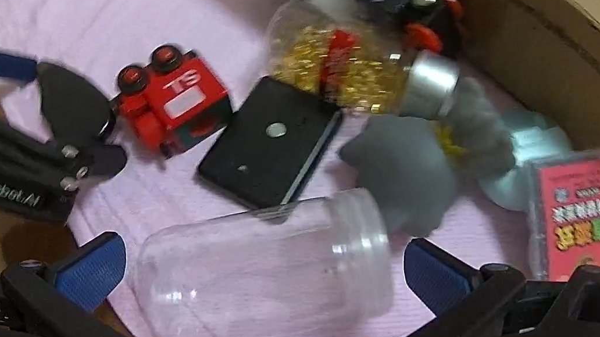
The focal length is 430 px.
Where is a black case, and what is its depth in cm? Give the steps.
Pixel: (259, 169)
Edges: (237, 199), (303, 91)
Apparent span = √((303 − 237)² + (199 − 91)²) = 127 px
Physical span ≈ 6.5 cm
Depth = focal length × physical span / apparent span = 430 × 6.5 / 127 = 22.0 cm
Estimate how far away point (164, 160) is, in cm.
22.2
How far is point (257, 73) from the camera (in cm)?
24.3
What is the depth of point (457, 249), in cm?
18.2
